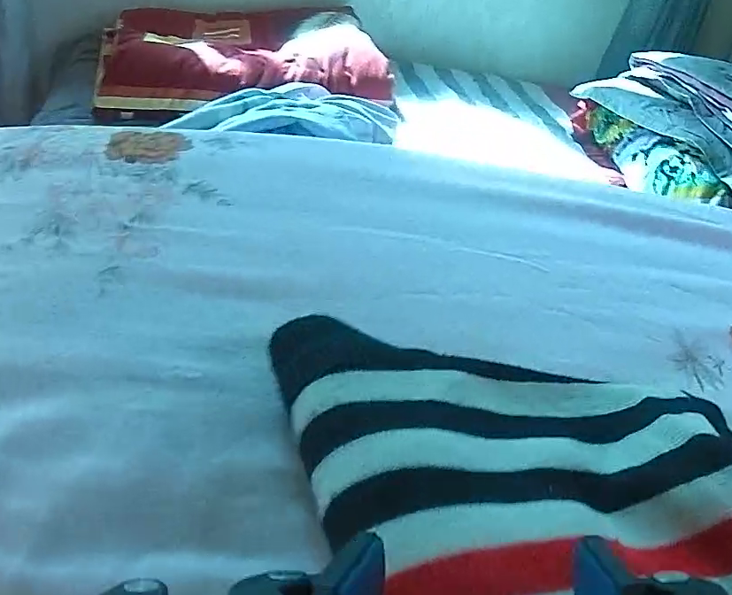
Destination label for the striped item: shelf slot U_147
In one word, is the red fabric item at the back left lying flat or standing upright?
Flat
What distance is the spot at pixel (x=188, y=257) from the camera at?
~34.4 cm
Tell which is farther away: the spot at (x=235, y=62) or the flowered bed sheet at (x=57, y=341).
the spot at (x=235, y=62)
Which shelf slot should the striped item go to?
The striped item should go to shelf slot U_147.
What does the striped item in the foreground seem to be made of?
It seems to be made of a soft knitted fabric.
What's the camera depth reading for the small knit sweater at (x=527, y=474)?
~21.8 cm
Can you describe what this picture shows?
A striped black, white and red knit item lies on a pale floral sheet, with red fabric, other cloths and a bright patch of sunlight in the background, and gripper parts at the bottom edge.
